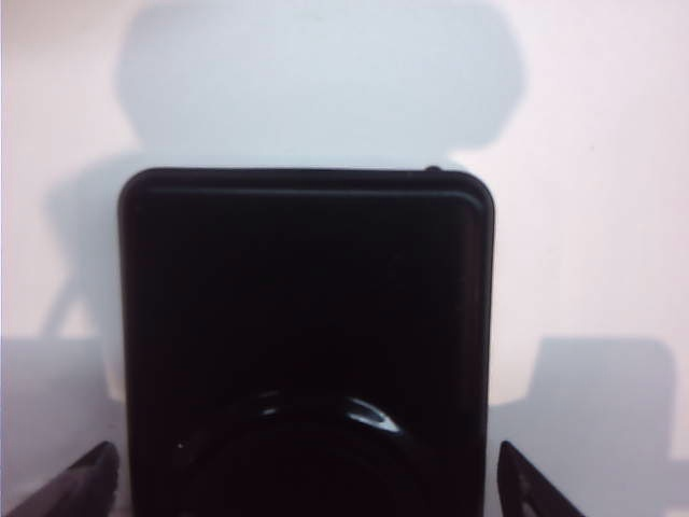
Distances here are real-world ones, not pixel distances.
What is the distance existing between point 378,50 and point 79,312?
8.5 centimetres

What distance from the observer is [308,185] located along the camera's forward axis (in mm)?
90

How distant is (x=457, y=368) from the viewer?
0.094 metres

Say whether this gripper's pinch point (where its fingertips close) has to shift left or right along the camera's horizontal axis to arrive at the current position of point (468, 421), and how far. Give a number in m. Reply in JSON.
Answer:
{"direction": "right", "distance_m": 0.032}

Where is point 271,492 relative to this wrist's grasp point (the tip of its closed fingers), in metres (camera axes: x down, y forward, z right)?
(0.007, -0.003, -0.006)

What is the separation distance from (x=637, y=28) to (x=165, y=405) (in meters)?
0.122

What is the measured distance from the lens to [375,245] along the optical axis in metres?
0.090

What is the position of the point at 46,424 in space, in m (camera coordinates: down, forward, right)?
(0.038, 0.110, -0.068)

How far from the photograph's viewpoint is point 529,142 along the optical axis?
0.339ft

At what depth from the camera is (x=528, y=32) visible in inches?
3.96

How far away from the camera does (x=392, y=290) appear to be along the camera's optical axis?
9.1 cm

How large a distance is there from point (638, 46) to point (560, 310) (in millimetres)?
57

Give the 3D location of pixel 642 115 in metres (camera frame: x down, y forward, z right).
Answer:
(-0.030, 0.103, 0.061)

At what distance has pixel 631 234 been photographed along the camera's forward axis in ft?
0.348

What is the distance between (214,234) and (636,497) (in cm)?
11.2

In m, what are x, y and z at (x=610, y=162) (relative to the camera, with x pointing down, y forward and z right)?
(-0.020, 0.104, 0.055)

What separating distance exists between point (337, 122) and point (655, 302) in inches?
3.14

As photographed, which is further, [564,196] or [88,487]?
[564,196]

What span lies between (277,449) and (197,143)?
63mm

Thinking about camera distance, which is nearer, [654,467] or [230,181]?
[230,181]

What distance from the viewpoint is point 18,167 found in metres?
0.103

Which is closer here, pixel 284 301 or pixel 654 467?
pixel 284 301

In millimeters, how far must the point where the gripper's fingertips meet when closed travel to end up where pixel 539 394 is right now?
54

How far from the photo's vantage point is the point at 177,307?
92 millimetres
